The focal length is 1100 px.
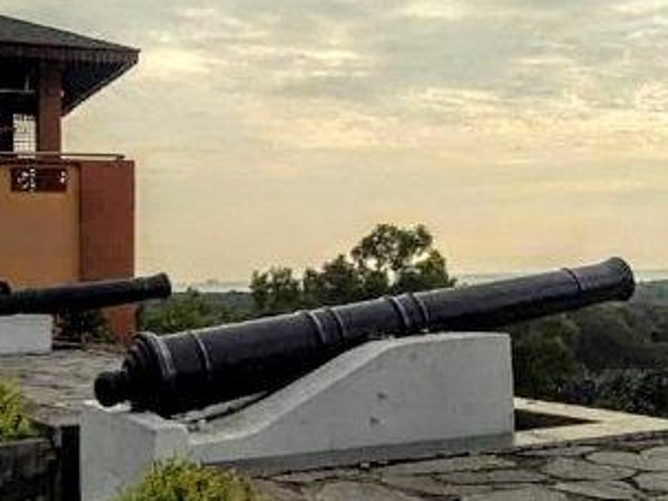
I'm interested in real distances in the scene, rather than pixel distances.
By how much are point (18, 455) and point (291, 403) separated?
5.29ft

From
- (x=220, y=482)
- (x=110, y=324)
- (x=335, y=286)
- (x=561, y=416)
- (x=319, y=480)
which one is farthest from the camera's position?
(x=335, y=286)

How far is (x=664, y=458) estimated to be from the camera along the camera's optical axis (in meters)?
5.22

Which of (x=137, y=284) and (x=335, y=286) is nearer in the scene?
(x=137, y=284)

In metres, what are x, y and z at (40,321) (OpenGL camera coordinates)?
(-3.40, -0.82, -12.93)

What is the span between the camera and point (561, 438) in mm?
5640

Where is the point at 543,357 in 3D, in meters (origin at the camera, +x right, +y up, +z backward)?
(6.42, -3.23, -33.75)

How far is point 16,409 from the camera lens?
624 cm

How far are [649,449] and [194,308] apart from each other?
45.2ft

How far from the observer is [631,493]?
4.42 metres

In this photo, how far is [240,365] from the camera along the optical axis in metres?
4.86

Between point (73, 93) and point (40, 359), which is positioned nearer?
point (40, 359)

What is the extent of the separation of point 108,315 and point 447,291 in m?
13.6

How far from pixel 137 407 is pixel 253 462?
0.58 meters

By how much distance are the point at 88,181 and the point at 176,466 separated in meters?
15.8

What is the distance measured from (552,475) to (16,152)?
16.2 m

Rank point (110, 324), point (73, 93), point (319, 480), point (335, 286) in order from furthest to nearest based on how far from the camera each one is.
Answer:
point (335, 286) → point (73, 93) → point (110, 324) → point (319, 480)

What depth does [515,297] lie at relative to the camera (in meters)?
5.84

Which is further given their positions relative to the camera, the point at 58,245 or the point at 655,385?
the point at 655,385

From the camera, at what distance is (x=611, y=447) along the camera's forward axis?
553 centimetres

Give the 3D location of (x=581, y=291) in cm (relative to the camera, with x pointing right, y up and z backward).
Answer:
(135, -22, -600)

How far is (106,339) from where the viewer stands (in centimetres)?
1706

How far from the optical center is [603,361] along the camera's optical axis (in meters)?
40.3
